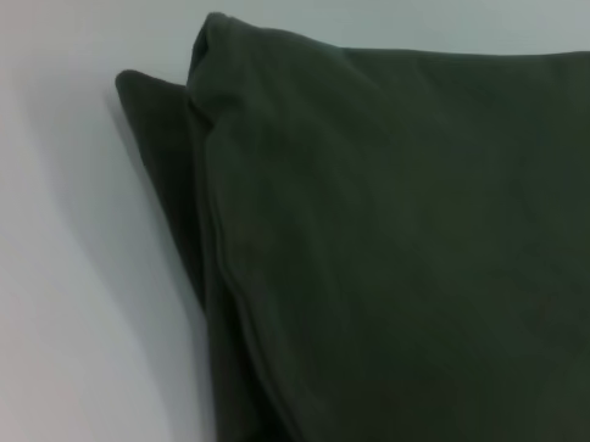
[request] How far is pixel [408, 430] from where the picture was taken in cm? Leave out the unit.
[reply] 24.7
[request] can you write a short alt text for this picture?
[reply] a close-up of dark green folded fabric on a plain, pale surface.
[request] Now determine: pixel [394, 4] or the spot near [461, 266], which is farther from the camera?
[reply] pixel [394, 4]
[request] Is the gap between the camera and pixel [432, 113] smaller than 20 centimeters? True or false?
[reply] False
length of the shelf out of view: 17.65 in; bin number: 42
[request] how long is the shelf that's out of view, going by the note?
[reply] the note says the shelf is 17.65 in long.
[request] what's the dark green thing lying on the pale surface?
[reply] it's a piece of folded fabric, maybe a garment or a towel.
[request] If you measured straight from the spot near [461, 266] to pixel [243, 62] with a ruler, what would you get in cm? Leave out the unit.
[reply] 12.9
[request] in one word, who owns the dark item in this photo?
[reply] unknown
